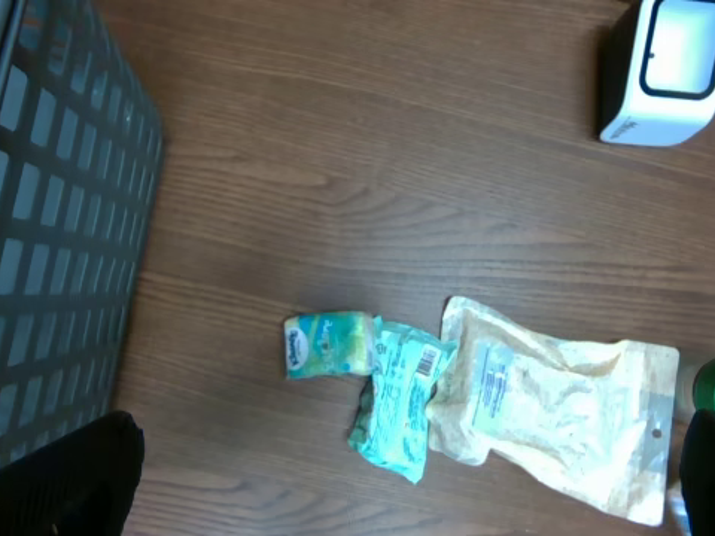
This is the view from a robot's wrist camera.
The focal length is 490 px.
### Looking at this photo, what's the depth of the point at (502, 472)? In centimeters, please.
Roughly 44.3 centimeters from the viewpoint.

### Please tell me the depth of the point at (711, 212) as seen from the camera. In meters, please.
Roughly 0.462 meters from the viewpoint.

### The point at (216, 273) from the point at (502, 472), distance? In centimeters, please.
32.3 centimeters or so.

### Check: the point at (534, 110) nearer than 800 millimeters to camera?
yes

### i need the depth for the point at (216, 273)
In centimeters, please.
Its depth is about 44.9 centimeters.

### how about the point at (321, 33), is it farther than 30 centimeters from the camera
yes

